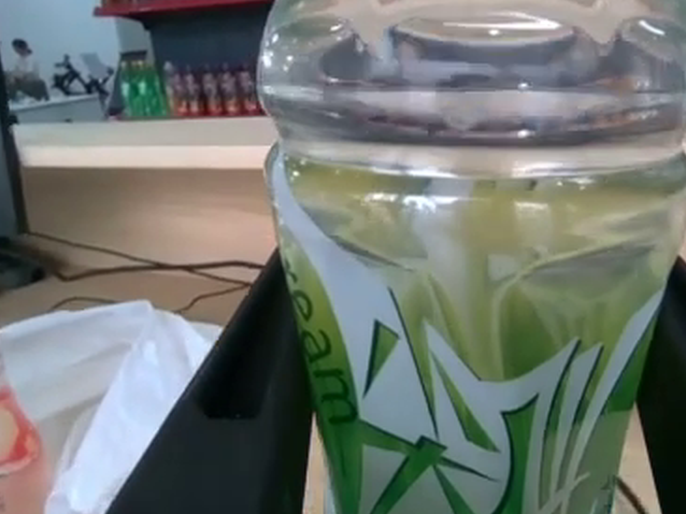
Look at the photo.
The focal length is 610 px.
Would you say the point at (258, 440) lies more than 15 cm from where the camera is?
No.
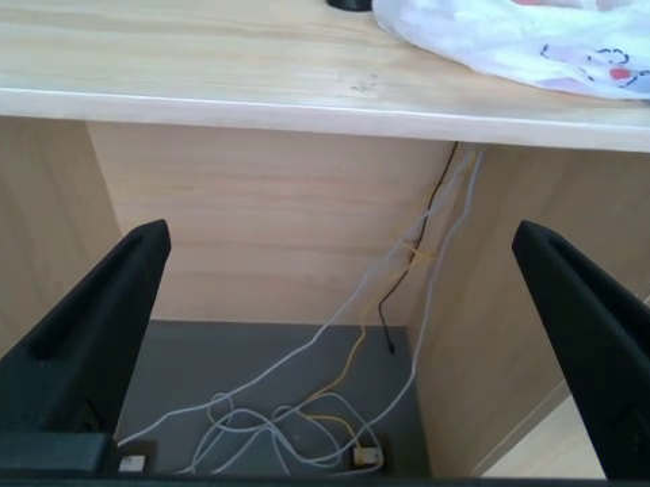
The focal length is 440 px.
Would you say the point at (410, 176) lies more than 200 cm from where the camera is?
No.
